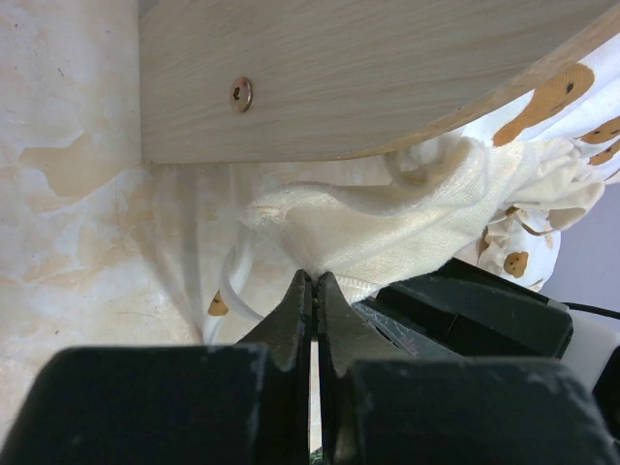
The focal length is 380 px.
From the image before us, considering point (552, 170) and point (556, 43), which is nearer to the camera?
point (556, 43)

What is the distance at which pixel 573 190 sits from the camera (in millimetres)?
382

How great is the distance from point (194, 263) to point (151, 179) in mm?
56

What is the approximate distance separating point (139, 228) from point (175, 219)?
21mm

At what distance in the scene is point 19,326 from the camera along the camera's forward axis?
0.574 ft

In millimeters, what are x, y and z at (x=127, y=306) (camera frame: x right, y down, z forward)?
(-104, 41, 208)

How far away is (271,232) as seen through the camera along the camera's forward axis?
0.505 feet

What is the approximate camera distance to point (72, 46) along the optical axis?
0.176 meters

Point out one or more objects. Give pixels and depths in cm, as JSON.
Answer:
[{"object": "fabric", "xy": [316, 271], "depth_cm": 14.2}]

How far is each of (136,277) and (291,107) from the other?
146 millimetres

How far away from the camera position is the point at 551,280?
77.2 cm

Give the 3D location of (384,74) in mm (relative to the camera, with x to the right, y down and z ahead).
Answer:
(17, -38, 91)

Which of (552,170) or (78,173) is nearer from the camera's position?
(78,173)

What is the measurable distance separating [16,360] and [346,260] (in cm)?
16.3

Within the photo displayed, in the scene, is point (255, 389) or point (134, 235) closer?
point (255, 389)

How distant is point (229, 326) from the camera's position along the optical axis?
0.836 feet

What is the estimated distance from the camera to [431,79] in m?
0.082

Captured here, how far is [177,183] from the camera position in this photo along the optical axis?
22.0 cm
